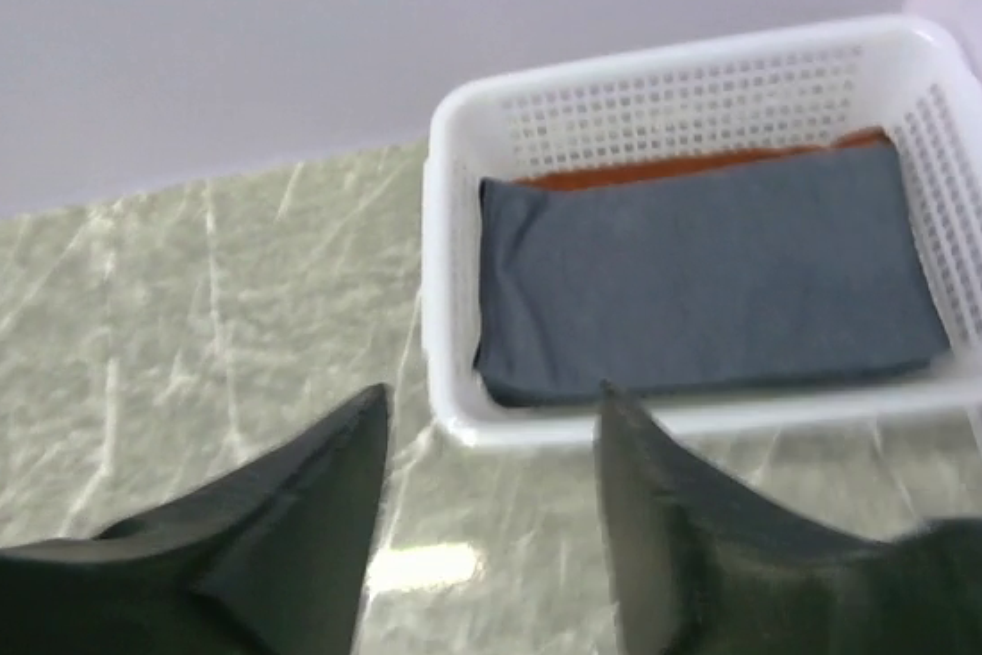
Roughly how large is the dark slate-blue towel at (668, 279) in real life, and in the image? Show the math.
True span ≈ 28.5 cm
Edge pixels: (481, 297), (917, 257)
Span in the image = sqrt((917 - 481)^2 + (297 - 257)^2) = 438 px
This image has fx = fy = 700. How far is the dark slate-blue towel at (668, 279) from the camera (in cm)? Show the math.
Depth = focal length * true span / span in the image = 700 * 28.5 / 438 = 45.5 cm
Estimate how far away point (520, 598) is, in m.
0.461
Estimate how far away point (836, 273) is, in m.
0.457
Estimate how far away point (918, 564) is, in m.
0.037
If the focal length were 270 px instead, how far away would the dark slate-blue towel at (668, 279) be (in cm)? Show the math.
Depth = focal length * true span / span in the image = 270 * 28.5 / 438 = 17.6 cm
